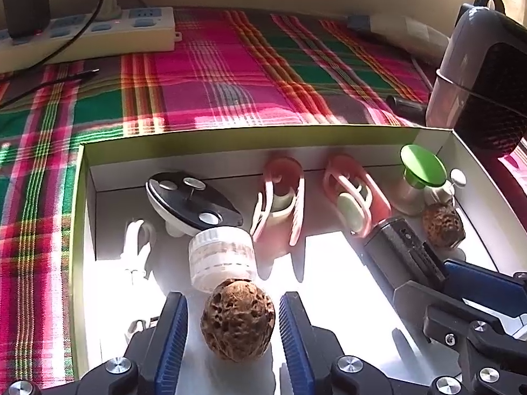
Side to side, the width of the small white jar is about 1.1 inches.
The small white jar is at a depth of 5.0 inches.
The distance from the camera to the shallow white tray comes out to 6.6 inches.
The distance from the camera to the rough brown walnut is 4.4 inches.
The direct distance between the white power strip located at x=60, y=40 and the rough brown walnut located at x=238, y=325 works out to 11.6 inches.
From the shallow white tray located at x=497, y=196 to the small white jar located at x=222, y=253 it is 7.2 inches.
